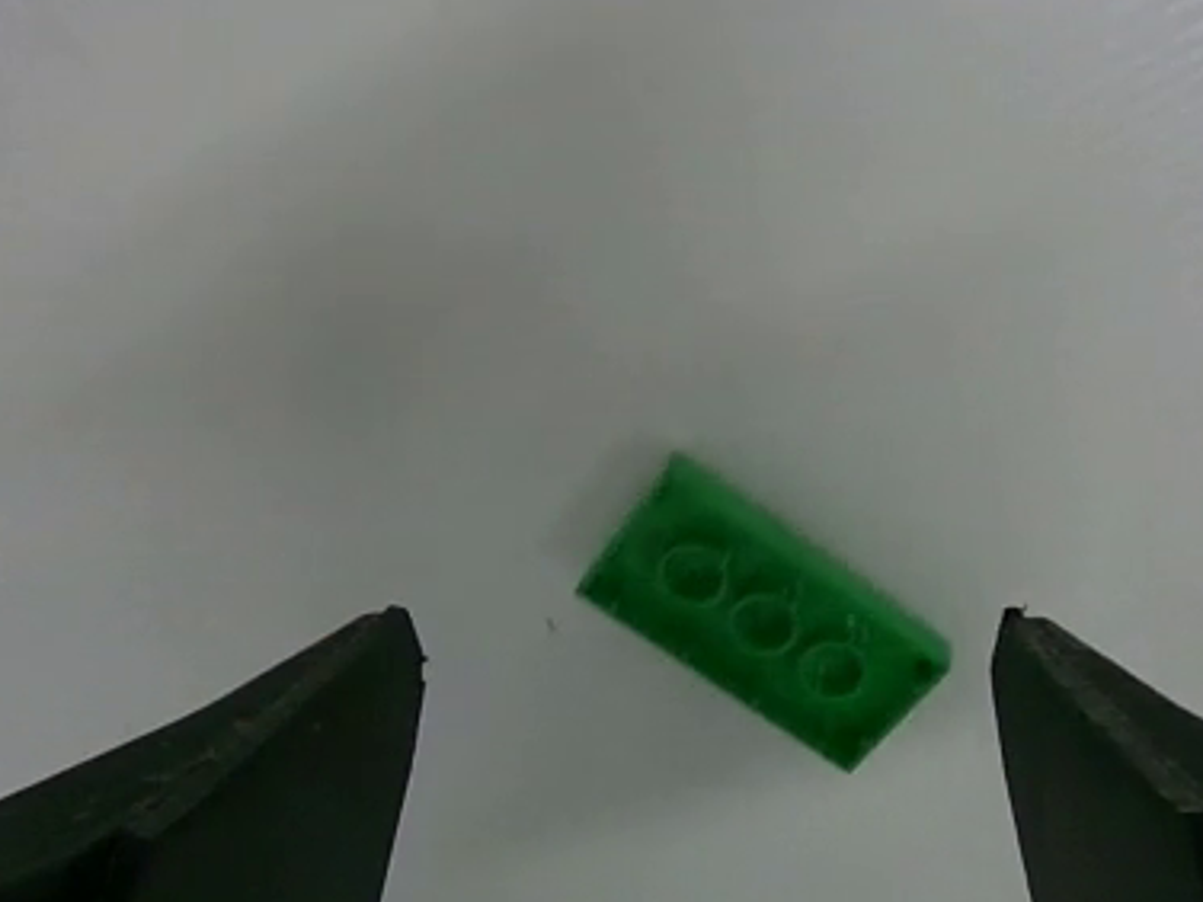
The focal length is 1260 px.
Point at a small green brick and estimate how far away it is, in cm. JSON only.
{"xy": [705, 574], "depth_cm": 23.0}
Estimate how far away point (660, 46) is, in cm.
20.1
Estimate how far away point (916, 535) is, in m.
0.231
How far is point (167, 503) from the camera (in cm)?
24.4
